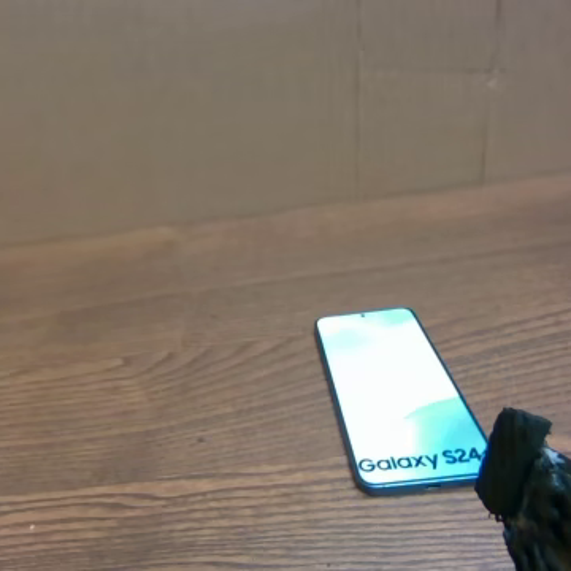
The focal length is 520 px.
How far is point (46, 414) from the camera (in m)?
0.359
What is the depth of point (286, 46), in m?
0.528
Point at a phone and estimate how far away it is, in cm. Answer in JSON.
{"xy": [414, 438], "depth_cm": 28.8}
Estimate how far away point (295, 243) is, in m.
0.530
